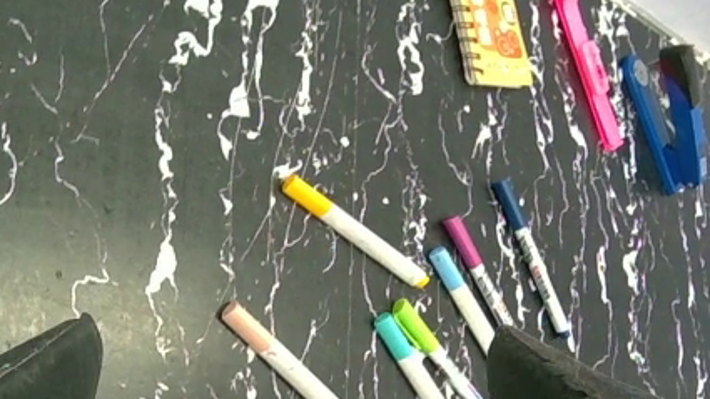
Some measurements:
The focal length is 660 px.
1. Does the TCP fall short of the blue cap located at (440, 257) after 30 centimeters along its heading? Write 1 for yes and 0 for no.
0
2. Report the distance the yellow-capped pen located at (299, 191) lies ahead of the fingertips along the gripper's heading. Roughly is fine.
Approx. 19 centimeters
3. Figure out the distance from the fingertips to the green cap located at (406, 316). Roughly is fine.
Approx. 28 centimeters
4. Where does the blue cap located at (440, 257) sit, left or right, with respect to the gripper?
Right
